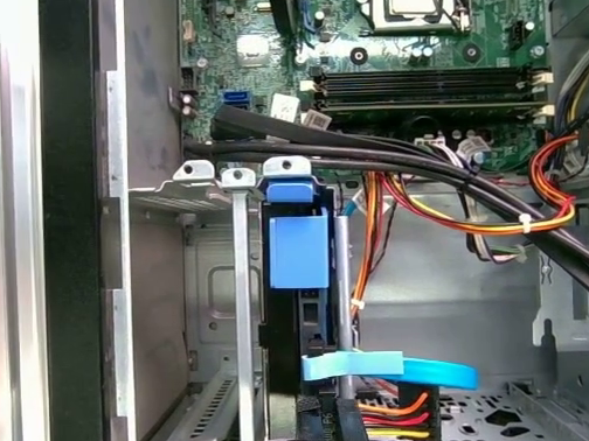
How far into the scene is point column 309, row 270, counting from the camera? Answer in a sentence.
It's 0.17 m away.
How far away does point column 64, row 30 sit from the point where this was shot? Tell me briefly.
Depth: 0.16 m.
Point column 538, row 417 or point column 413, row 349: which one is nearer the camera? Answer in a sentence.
Point column 538, row 417 is the nearer one.
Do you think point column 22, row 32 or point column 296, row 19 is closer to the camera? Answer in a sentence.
Point column 296, row 19 sits closer.
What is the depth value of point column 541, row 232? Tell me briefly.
Maybe 0.22 m.
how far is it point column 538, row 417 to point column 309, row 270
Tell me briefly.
0.19 m
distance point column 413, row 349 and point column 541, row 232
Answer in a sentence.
That's roughly 0.13 m.
